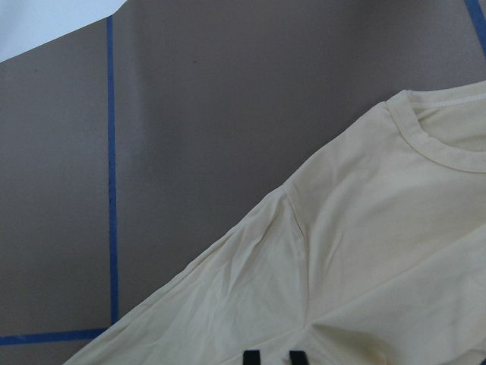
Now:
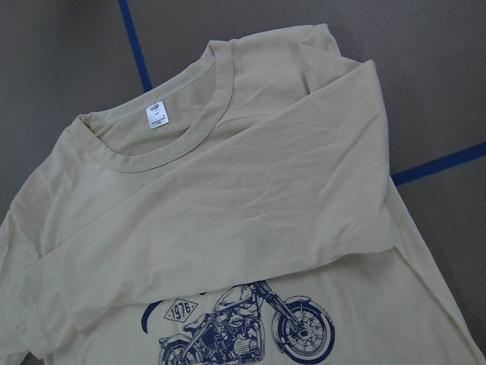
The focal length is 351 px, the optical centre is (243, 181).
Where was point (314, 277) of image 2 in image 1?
out of view
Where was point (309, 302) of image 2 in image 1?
out of view
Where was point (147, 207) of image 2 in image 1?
out of view
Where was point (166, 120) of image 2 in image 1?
out of view
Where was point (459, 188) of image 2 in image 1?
out of view
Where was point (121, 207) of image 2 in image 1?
[453, 212]
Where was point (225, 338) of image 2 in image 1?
out of view
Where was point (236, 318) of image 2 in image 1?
out of view
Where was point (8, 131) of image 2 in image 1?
[273, 99]
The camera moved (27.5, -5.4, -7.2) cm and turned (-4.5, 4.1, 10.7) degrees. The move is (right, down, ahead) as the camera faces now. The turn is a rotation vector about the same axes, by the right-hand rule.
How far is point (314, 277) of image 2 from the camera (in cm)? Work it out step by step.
Same point in image 1: out of view, so can't triangulate
Depth by eye ≈ 30.2 cm
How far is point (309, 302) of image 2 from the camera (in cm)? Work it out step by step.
Same point in image 1: out of view, so can't triangulate
Depth by eye ≈ 30.1 cm
